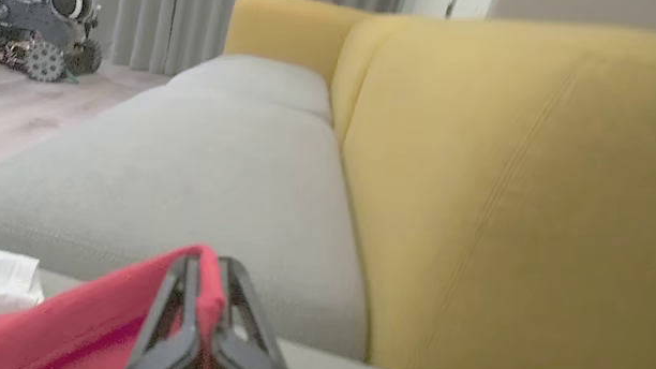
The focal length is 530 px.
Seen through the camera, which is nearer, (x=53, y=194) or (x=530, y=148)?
(x=530, y=148)

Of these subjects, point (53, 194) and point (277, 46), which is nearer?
point (53, 194)

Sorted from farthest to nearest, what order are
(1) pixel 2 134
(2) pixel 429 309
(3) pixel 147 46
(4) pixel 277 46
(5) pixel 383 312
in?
1. (3) pixel 147 46
2. (4) pixel 277 46
3. (1) pixel 2 134
4. (5) pixel 383 312
5. (2) pixel 429 309

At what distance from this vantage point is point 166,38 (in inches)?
140.06

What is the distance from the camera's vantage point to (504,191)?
1.719 feet

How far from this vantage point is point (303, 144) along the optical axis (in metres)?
1.202

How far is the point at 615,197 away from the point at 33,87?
2617mm

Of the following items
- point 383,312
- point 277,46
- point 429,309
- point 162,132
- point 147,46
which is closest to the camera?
point 429,309

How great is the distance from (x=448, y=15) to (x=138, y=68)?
2210 millimetres

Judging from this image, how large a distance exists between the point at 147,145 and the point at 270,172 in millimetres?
215

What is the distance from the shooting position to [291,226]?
735mm

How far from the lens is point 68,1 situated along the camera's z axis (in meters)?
2.644

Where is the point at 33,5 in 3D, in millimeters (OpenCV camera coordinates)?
(-1568, -982, 2668)

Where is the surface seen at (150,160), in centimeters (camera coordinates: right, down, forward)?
(-26.8, -3.9, 78.1)

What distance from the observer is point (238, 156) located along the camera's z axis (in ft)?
3.078

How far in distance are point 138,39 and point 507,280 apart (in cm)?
351.9

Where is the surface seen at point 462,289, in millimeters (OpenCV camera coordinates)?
(127, 102, 548)

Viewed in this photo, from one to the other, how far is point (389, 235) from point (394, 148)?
19.3 cm

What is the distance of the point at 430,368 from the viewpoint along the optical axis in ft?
1.875

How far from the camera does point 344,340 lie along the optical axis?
62.3cm

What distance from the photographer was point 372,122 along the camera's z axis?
116.8 centimetres

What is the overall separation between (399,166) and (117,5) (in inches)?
129.77

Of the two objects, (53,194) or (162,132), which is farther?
(162,132)
